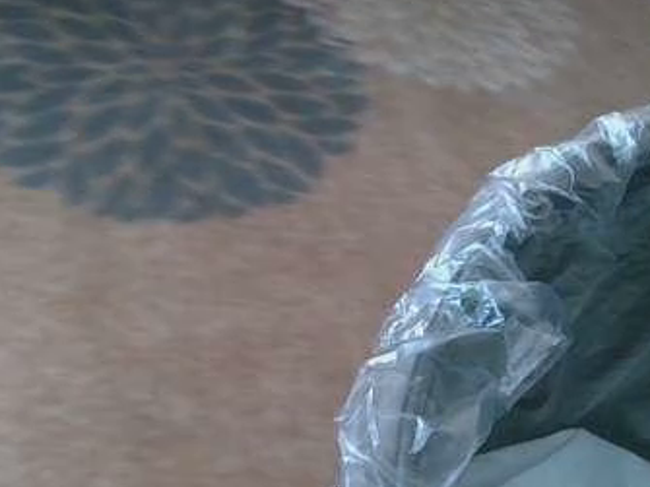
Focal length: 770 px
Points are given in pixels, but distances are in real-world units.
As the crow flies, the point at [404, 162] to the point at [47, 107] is 30.9 centimeters.
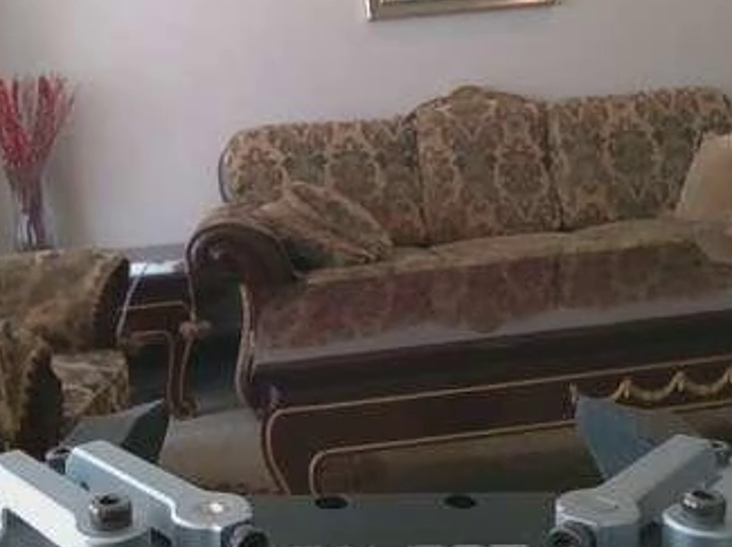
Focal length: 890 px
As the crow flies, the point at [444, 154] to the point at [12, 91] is 169.8 centimeters.
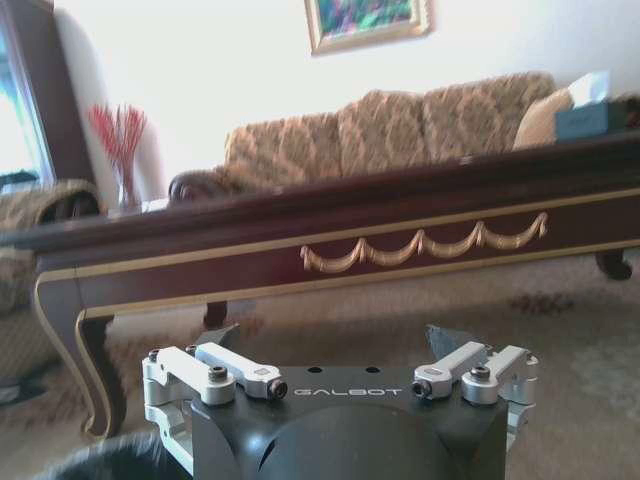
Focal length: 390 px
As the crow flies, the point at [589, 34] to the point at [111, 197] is 346.7 centimeters.
